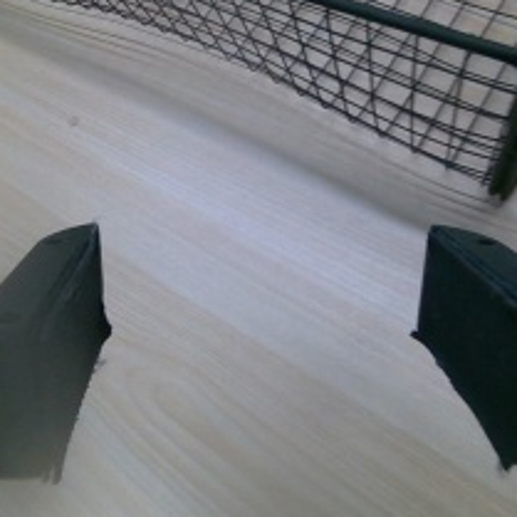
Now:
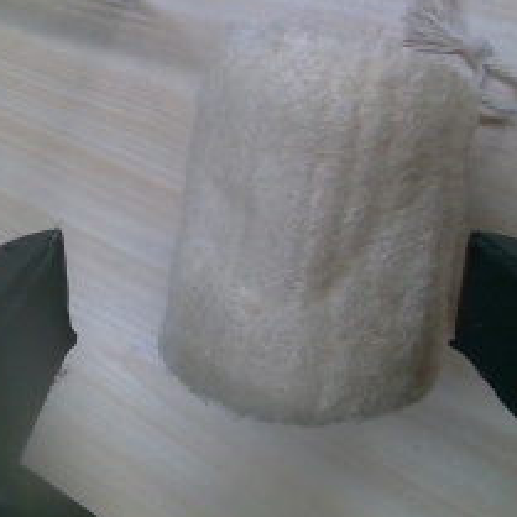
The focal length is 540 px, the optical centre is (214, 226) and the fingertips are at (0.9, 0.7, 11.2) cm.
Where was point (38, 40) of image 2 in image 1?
[382, 224]
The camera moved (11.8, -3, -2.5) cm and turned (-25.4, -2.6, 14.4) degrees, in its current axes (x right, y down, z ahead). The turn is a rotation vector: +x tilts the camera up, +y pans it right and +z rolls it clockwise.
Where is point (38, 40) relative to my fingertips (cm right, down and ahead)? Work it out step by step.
Same point in image 1: (382, 224)
Lens distortion: small
Corrected for the turn = (382, 224) rotated by (25.4, 2.6, -14.4) degrees = (393, -87)
Parallax in x = 393 - 38 = 355 px
Pixels from centre = 393 - 214 = 179 px
Depth = (focal length × move right - pixels from centre × move ahead) / parallax = (540 × 11.8 - 179 × (-2.5)) / 355 = (6372 - (-447.5)) / 355 = 6819.5 / 355 = 19.2 cm
Right of the camera = (x - centre x) × depth / focal length = (38 - 214) × 19.2 / 540 = -6.3 cm
Down from the camera = (y - centre y) × depth / focal length = (40 - 226) × 19.2 / 540 = -6.6 cm
From the fingertips = (right, down, depth) - fingertips = (-6.3, -6.6, 19.2) - (0.9, 0.7, 11.2) = (-7.2, -7.3, 8.0) cm
Between the fingers? no
